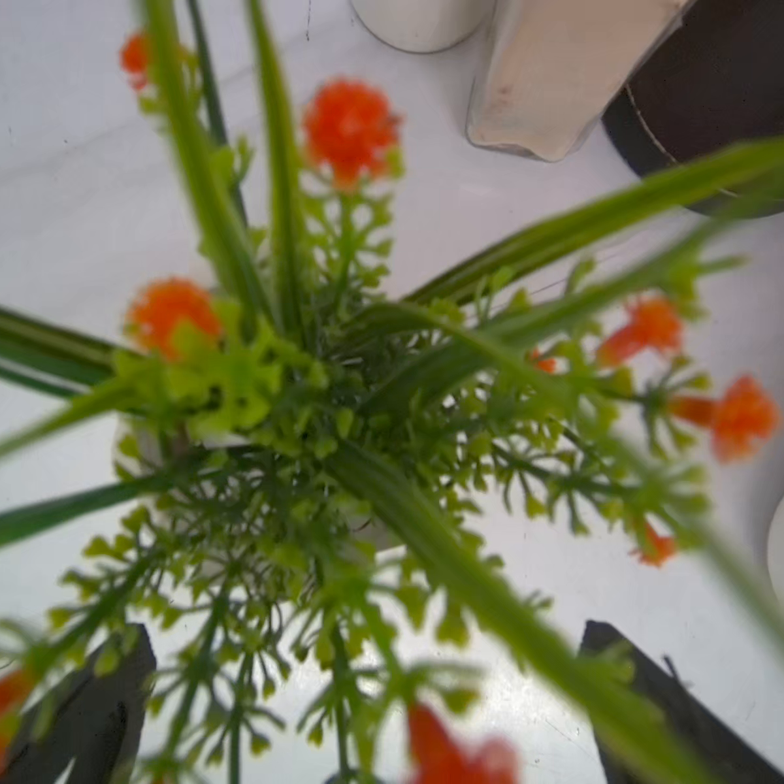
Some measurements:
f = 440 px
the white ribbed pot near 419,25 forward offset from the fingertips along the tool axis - 14.6 centimetres
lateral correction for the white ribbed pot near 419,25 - Right
